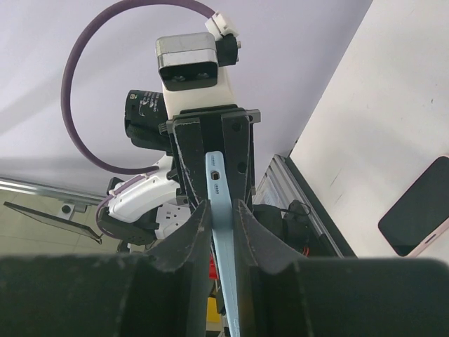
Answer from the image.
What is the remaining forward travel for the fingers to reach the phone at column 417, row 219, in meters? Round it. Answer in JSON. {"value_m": 0.11}
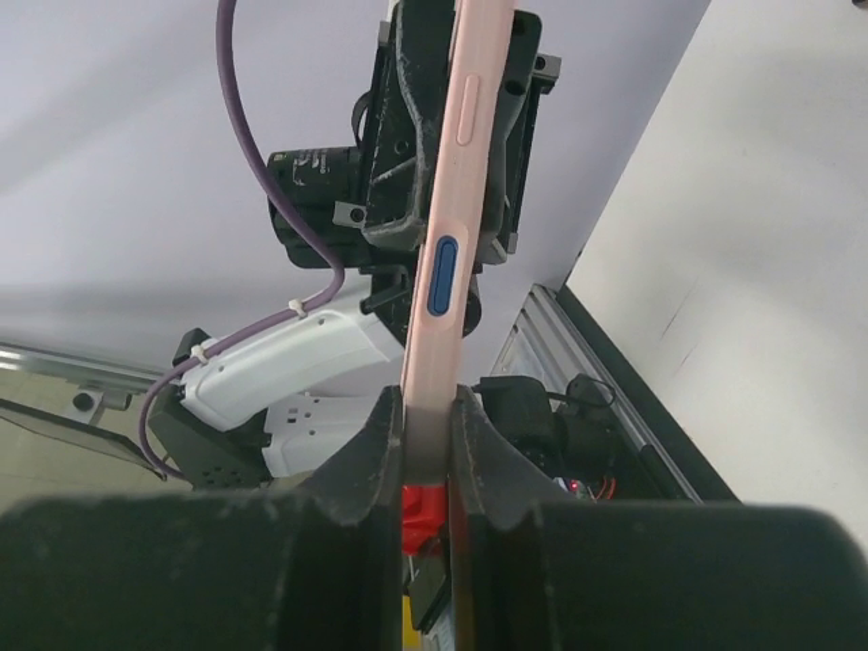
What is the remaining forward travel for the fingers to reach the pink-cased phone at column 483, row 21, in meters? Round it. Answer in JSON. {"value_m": 0.06}
